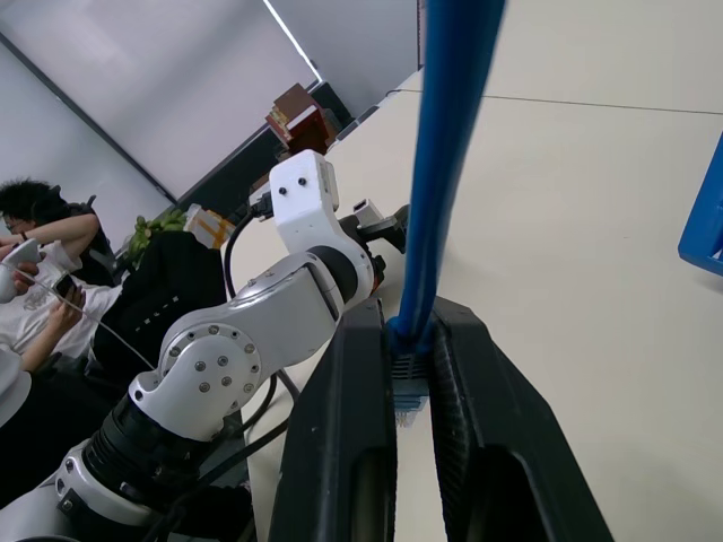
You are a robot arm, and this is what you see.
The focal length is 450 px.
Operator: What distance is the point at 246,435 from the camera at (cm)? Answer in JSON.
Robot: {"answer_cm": 34.1}
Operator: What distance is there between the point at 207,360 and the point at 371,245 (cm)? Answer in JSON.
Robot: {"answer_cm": 22.1}
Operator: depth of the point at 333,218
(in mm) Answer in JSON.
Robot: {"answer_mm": 302}
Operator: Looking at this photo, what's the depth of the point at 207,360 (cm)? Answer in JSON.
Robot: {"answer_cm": 23.3}
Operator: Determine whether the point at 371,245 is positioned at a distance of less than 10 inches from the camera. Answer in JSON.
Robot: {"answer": false}
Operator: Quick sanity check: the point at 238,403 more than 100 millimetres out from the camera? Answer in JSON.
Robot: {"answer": true}
